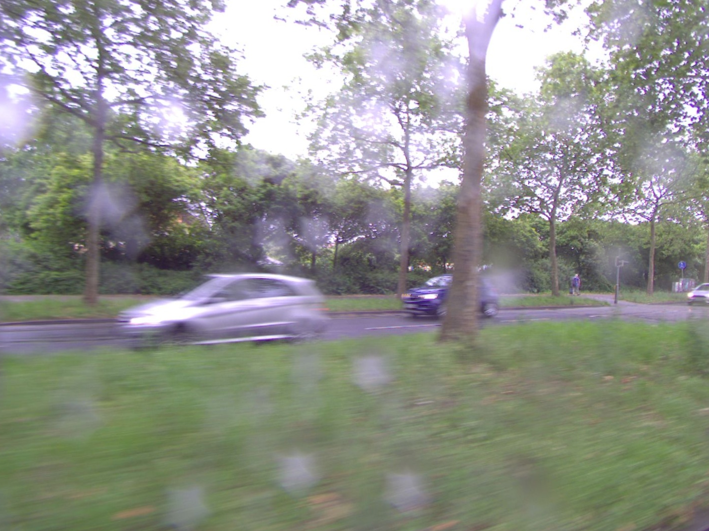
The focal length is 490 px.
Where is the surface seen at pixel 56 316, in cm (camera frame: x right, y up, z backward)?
(-866, -145, -1431)

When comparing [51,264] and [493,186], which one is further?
[493,186]

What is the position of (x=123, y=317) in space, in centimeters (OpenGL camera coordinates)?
(-700, -154, -1496)

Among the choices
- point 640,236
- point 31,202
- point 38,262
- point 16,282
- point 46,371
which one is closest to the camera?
point 46,371

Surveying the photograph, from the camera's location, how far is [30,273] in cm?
2065

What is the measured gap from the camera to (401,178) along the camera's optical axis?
2592 cm

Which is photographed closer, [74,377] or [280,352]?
[74,377]

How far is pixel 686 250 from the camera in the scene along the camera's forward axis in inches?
1896

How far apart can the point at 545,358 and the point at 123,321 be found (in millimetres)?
12578

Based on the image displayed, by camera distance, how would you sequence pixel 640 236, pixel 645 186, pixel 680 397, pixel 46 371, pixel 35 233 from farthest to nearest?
1. pixel 640 236
2. pixel 645 186
3. pixel 35 233
4. pixel 46 371
5. pixel 680 397

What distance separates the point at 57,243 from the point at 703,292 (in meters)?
39.5

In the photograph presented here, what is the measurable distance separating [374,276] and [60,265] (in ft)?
51.3

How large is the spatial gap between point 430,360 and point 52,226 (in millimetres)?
21778

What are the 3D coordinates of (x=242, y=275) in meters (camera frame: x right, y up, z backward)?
(-5.85, -0.54, -25.96)

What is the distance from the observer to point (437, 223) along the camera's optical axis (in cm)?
3376

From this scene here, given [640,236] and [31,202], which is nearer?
[31,202]

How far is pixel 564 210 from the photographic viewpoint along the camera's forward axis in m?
34.2

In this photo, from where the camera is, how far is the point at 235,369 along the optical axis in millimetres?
5469

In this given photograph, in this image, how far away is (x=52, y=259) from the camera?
22.4 m

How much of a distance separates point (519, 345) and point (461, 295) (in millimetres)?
2611

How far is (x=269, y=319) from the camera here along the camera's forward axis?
1072cm

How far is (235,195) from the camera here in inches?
986

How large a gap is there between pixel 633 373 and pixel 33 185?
27943 millimetres
